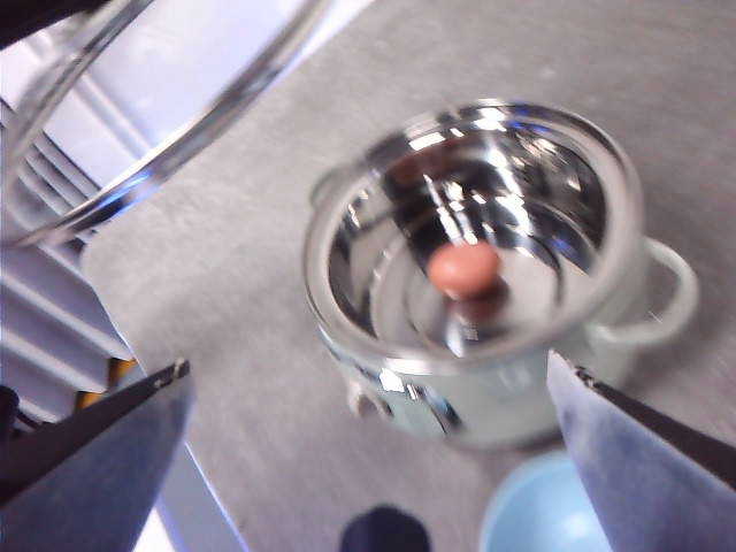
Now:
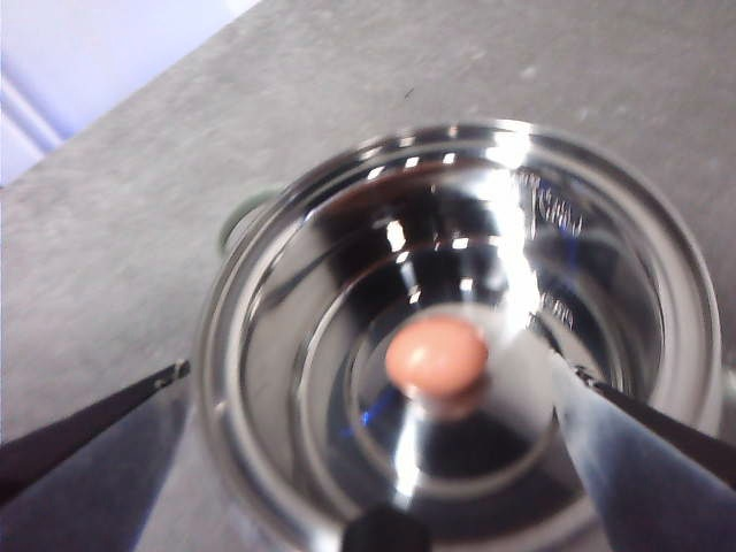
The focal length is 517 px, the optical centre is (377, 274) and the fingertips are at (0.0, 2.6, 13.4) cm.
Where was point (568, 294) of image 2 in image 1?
[562, 226]
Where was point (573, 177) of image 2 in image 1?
[541, 128]
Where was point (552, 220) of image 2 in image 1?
[542, 170]
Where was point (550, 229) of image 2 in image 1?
[542, 178]
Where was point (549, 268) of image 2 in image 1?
[547, 209]
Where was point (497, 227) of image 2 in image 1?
[505, 181]
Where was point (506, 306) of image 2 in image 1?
[516, 238]
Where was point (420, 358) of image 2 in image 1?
[452, 268]
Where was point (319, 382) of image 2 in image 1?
[388, 299]
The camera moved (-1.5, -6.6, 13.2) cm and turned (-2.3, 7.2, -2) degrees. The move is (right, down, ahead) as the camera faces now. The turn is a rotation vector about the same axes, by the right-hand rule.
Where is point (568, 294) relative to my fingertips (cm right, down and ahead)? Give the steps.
Match in image 1: (562, 226)
Lens distortion: small
Without the rotation = (562, 226) rotated by (2.3, -7.2, 2) degrees = (494, 212)
Shift in y = 212 - 294 = -82 px
Pixels from centre = 212 - 274 = -62 px
Depth = (focal length · move down - pixels from centre · move ahead) / shift = (517 · (-6.6) - (-62) · 13.2) / (-82) = (-3412.2 - (-818.4)) / (-82) = -2593.8 / (-82) = 31.6 cm
Right of the camera = (x - centre x) · depth / focal length = (568 - 377) · 31.6 / 517 = 11.7 cm
Down from the camera = (y - centre y) · depth / focal length = (294 - 274) · 31.6 / 517 = 1.2 cm
Offset = (right, down, depth) - fingertips = (11.7, 1.2, 31.6) - (0.0, 2.6, 13.4) = (11.7, -1.4, 18.2) cm
Between the fingers? no
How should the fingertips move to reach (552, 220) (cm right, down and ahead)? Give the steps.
Match in image 1: (542, 170)
Lens distortion: small
Without the rotation = (542, 170) rotated by (2.3, -7.2, 2) degrees = (478, 156)
Shift in x = 478 - 552 = -74 px
Pixels from centre = 478 - 377 = 101 px
Depth = (focal length · move right - pixels from centre · move ahead) / shift = (517 · (-1.5) - 101 · 13.2) / (-74) = (-775.5 - 1333.2) / (-74) = -2108.7 / (-74) = 28.5 cm
Right of the camera = (x - centre x) · depth / focal length = (552 - 377) · 28.5 / 517 = 9.6 cm
Down from the camera = (y - centre y) · depth / focal length = (220 - 274) · 28.5 / 517 = -3.0 cm
Offset = (right, down, depth) - fingertips = (9.6, -3.0, 28.5) - (0.0, 2.6, 13.4) = (9.6, -5.6, 15.1) cm
Between the fingers? no
